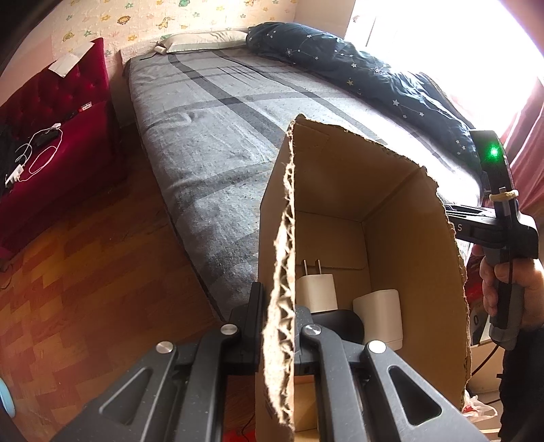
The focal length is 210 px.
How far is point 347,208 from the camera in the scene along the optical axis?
188 millimetres

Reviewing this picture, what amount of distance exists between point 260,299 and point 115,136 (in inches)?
49.91

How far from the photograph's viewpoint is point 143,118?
42.1 centimetres

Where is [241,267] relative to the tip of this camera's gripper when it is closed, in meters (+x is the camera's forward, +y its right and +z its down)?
(0.110, -0.031, 0.002)

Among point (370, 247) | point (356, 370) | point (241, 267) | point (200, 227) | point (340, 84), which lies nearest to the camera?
point (356, 370)

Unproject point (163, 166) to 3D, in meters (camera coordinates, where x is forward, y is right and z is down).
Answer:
(0.329, -0.189, -0.125)

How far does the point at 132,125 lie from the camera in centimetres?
124.4

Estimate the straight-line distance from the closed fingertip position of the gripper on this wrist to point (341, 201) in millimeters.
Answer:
105

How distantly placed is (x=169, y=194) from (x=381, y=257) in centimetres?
31.1

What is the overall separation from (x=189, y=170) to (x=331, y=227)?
0.799 ft

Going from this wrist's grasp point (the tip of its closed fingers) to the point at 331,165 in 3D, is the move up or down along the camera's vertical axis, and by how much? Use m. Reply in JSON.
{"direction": "up", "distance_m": 0.086}

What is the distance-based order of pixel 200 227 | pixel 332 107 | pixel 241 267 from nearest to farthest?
pixel 241 267, pixel 200 227, pixel 332 107

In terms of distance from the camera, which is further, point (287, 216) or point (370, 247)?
point (370, 247)

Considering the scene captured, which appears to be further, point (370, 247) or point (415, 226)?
point (370, 247)

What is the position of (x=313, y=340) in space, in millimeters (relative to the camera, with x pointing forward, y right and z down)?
(74, 18, 41)

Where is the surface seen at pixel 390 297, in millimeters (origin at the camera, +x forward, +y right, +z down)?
(140, 96, 49)

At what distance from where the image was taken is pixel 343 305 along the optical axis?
0.554 feet

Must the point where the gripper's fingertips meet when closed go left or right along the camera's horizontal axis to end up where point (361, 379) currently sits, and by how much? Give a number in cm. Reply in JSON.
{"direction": "right", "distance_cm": 3.6}

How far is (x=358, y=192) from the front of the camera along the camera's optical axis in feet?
0.551

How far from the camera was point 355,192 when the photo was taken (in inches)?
6.59

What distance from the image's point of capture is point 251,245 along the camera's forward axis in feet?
0.835

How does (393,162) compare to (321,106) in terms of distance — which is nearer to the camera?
(393,162)

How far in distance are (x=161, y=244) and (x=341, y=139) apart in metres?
0.902

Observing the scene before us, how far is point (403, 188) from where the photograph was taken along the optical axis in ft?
0.496

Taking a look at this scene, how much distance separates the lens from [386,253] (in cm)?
16.9

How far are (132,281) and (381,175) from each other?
932mm

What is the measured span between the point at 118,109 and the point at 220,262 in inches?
67.17
